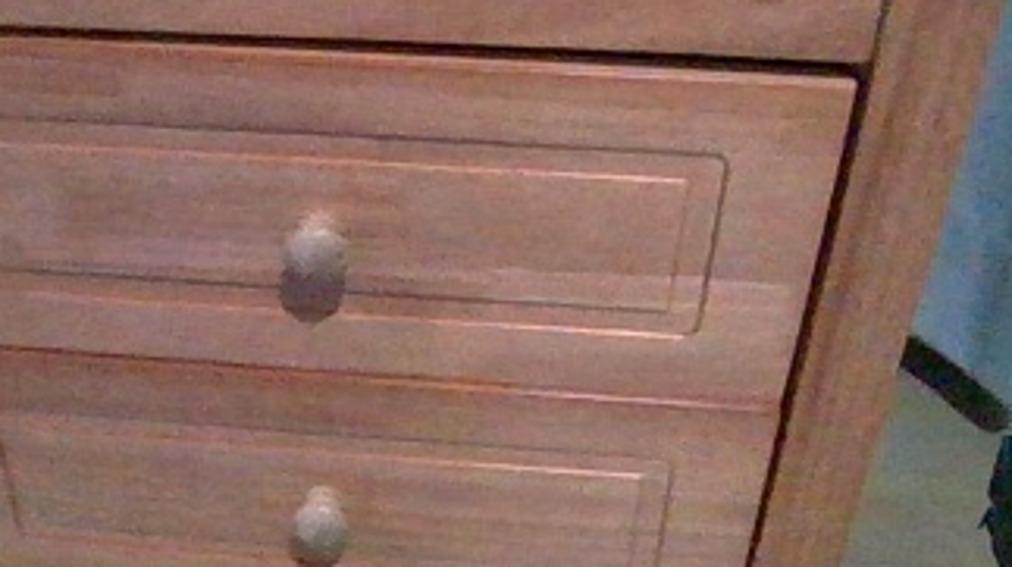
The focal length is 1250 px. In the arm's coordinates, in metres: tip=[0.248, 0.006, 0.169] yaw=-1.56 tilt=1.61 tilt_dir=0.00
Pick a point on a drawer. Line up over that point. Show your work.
Drawer: at (599, 230)
Spot straight below the gripper: below the image
Offset right in the image ≈ 0.072 m
Offset up in the image ≈ 0.329 m
Image right, in the arm's axes = (cos(yaw), sin(yaw)) = (cos(-1.56), sin(-1.56)) = (0.011, -1.000)
Image up, in the arm's axes = (-sin(yaw), cos(yaw)) = (1.000, 0.011)
Move = offset right × image right + offset up × image up = 0.072 × (0.011, -1.000) + 0.329 × (1.000, 0.011) = (0.330, -0.068) m
Target = tip + move = (0.248, 0.006) + (0.330, -0.068) = (0.578, -0.062) m
Length of the move = √(0.330² + (-0.068)²) = 0.337 m
Lined up already (within 0.02 m)? 0.337 ≥ 0.02, so no
